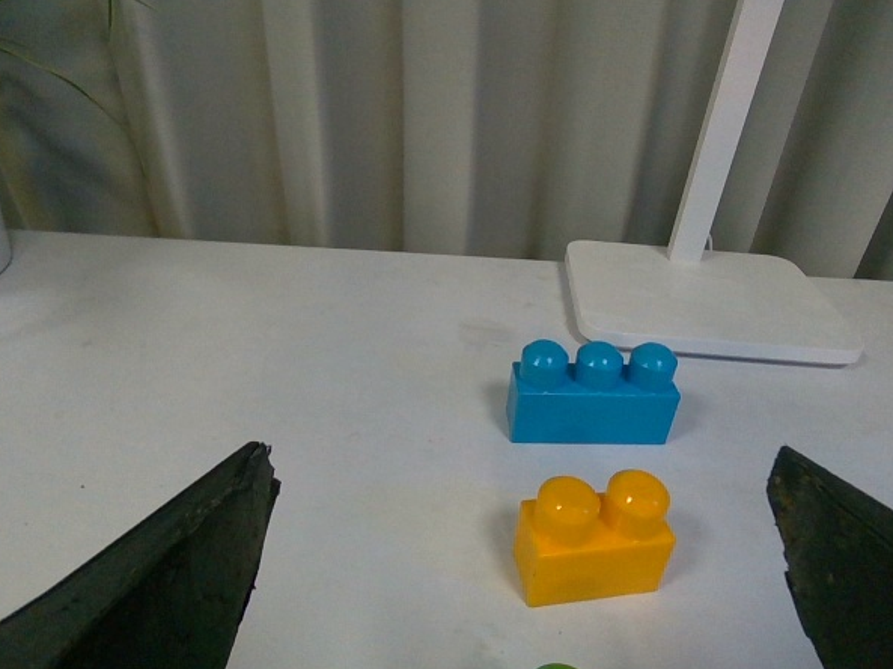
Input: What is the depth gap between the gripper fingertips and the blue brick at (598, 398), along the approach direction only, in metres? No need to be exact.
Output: Around 0.21 m to go.
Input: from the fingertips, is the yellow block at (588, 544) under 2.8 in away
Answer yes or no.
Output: No
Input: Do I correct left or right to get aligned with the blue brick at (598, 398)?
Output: Right.
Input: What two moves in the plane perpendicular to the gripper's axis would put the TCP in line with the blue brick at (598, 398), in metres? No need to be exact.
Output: It's 0.07 m to the right and 0.13 m down in the gripper's frame.
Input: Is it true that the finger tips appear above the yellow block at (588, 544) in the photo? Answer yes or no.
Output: Yes.
